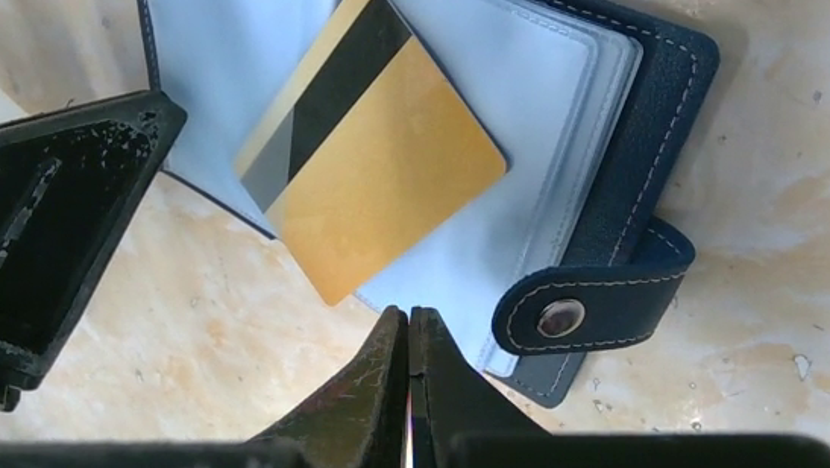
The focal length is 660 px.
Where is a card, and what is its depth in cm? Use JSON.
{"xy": [370, 154], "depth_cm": 16.7}
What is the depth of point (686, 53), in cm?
12.2
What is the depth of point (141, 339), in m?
0.302
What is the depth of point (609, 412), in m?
0.175
